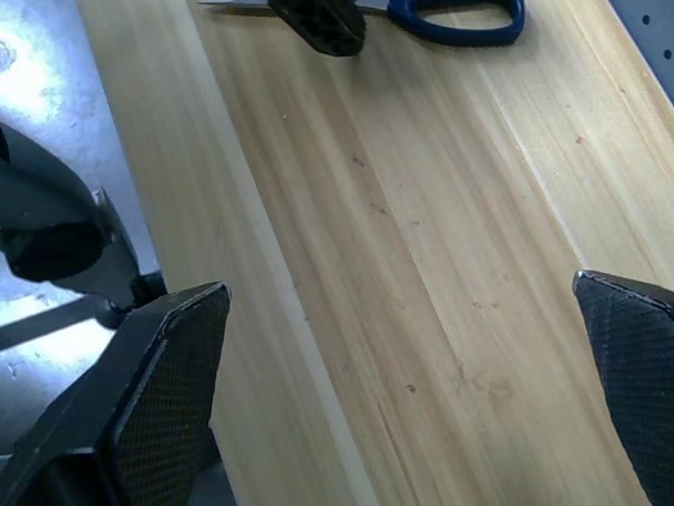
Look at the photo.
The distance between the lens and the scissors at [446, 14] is 285 millimeters.
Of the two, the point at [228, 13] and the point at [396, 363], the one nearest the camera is the point at [396, 363].
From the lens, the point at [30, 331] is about 898 millimeters away.
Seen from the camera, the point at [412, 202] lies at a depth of 248 millimeters.
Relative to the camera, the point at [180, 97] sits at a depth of 256 millimeters.
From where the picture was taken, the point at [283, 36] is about 269 millimeters away.
